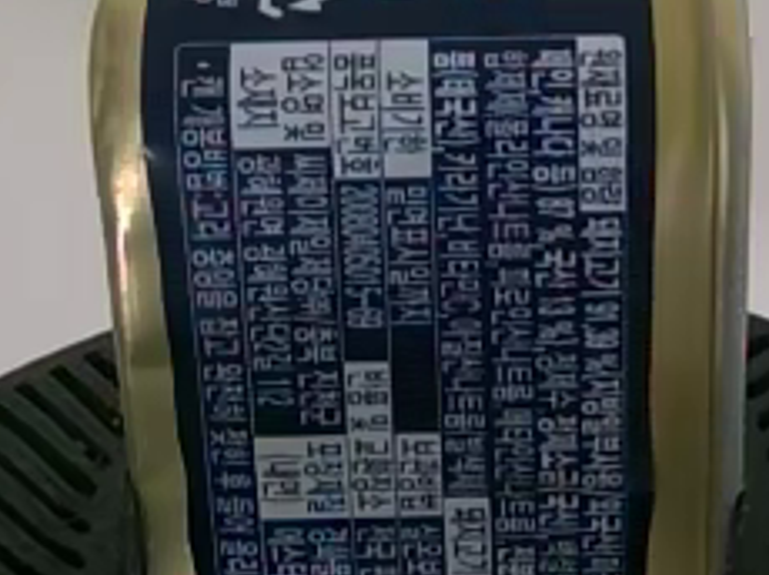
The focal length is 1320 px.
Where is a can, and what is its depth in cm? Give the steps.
Location: (426, 182)
Edge pixels: (129, 454), (736, 403)
Size in the image = √((736 − 129)² + (454 − 403)²) = 609 px
Actual size ≈ 4.5 cm
Distance from the camera = focal length × actual size / size in the image = 1320 × 4.5 / 609 = 9.8 cm
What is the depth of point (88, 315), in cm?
27.4
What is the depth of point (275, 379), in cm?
9.5
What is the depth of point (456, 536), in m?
0.10
